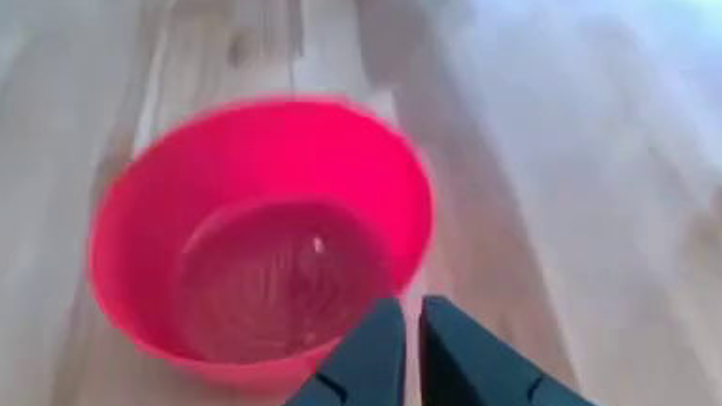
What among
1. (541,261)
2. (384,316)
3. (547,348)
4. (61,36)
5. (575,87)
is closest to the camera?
(384,316)

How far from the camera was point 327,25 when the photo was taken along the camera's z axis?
0.371 meters

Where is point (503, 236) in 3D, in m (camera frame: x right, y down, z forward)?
(0.059, 0.014, 0.257)

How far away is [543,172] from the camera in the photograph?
27.8cm

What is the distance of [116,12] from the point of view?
0.403 metres

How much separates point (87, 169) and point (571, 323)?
0.767ft

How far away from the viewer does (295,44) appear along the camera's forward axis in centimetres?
36.1

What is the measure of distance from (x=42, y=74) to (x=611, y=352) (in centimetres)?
33.5

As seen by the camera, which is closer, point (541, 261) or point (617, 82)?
point (541, 261)

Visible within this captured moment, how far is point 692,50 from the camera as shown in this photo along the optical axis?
0.326 metres

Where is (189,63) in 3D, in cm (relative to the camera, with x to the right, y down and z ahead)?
(-9.8, -8.0, 35.9)

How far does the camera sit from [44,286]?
26.1cm

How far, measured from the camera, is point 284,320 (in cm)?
23.7

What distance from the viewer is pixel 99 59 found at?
0.368 meters

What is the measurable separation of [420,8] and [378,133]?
0.541ft

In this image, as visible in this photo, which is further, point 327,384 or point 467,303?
point 467,303

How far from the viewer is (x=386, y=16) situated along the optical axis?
37.3cm

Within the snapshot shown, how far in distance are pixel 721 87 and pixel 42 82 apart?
0.362 meters

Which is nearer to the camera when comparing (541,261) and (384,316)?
(384,316)

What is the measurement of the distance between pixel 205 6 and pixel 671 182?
0.289 metres

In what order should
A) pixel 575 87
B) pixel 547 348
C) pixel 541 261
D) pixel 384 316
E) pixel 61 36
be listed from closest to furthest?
pixel 384 316, pixel 547 348, pixel 541 261, pixel 575 87, pixel 61 36

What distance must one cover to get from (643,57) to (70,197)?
294 millimetres

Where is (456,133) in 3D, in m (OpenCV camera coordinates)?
(0.046, -0.033, 0.300)
